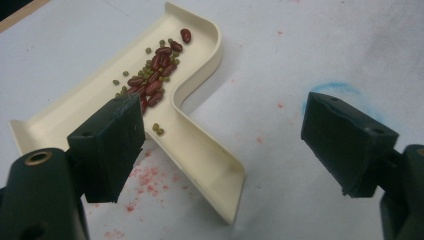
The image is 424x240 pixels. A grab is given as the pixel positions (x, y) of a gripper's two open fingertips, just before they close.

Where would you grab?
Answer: [[165, 179], [193, 151]]

